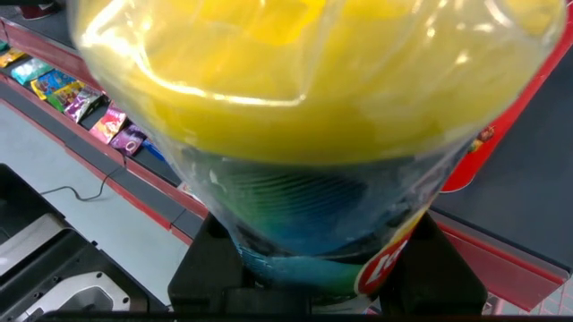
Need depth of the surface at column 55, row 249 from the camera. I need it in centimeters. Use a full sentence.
From where the picture was taken, the surface at column 55, row 249 is about 45.4 cm away.
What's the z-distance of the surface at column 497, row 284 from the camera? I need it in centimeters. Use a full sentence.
Relative to the camera, the surface at column 497, row 284 sits at a depth of 22.1 cm.
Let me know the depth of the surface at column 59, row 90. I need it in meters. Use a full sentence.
The surface at column 59, row 90 has a depth from the camera of 1.053 m.
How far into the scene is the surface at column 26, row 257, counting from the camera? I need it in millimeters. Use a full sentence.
Relative to the camera, the surface at column 26, row 257 sits at a depth of 431 mm.
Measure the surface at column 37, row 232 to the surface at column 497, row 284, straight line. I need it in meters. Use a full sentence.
The vector from the surface at column 37, row 232 to the surface at column 497, row 284 has a length of 0.594 m.
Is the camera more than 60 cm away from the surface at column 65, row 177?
Yes.
